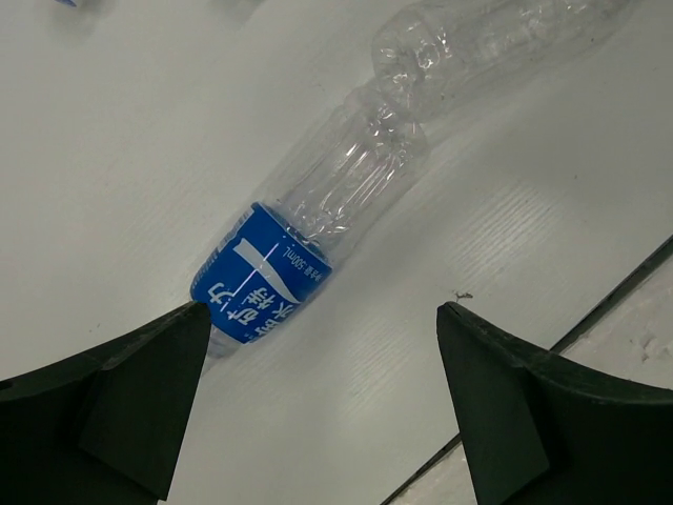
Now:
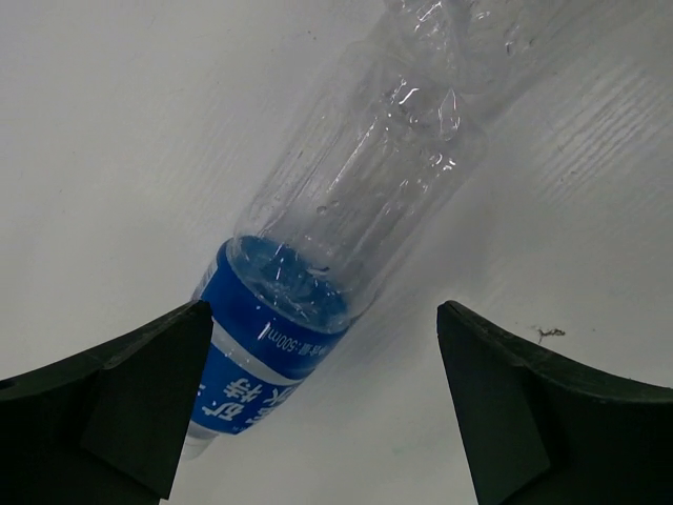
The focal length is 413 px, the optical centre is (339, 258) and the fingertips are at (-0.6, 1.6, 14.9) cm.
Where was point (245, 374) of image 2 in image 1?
[266, 284]
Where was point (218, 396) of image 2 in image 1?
[242, 301]
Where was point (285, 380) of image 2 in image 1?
[290, 296]
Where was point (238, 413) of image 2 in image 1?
[252, 319]
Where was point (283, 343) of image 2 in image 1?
[296, 261]
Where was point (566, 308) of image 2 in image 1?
[473, 279]
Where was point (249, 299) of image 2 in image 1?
[279, 229]
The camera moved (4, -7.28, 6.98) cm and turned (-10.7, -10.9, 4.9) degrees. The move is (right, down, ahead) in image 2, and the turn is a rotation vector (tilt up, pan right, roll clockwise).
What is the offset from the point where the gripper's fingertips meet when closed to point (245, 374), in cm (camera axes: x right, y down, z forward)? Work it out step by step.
In image 1: (266, 284)
Lens distortion: small
With the camera's turn undone = (266, 284) rotated by (10.7, 10.9, -4.9) degrees = (344, 209)
Disparity in y = 209 - 374 = -165 px
Pixels from centre = 209 - 258 = -49 px
Depth = (focal length · move down - pixels from centre · move ahead) / disparity = (413 · (-7.28) - (-49) · 6.98) / (-165) = (-3006.64 - (-342.02)) / (-165) = -2664.62 / (-165) = 16.1 cm
Right of the camera = (x - centre x) · depth / focal length = (245 - 339) · 16.1 / 413 = -3.7 cm
Down from the camera = (y - centre y) · depth / focal length = (374 - 258) · 16.1 / 413 = 4.5 cm
Offset = (right, down, depth) - fingertips = (-3.7, 4.5, 16.1) - (-0.6, 1.6, 14.9) = (-3.1, 2.9, 1.2) cm
Between the fingers? no
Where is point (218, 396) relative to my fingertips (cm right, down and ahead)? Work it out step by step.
In image 1: (242, 301)
Lens distortion: small
With the camera's turn undone = (242, 301) rotated by (10.7, 10.9, -4.9) degrees = (323, 228)
Disparity in y = 228 - 396 = -168 px
Pixels from centre = 228 - 258 = -30 px
Depth = (focal length · move down - pixels from centre · move ahead) / disparity = (413 · (-7.28) - (-30) · 6.98) / (-168) = (-3006.64 - (-209.4)) / (-168) = -2797.24 / (-168) = 16.7 cm
Right of the camera = (x - centre x) · depth / focal length = (218 - 339) · 16.7 / 413 = -4.9 cm
Down from the camera = (y - centre y) · depth / focal length = (396 - 258) · 16.7 / 413 = 5.6 cm
Offset = (right, down, depth) - fingertips = (-4.9, 5.6, 16.7) - (-0.6, 1.6, 14.9) = (-4.3, 4.0, 1.8) cm
Between the fingers? no
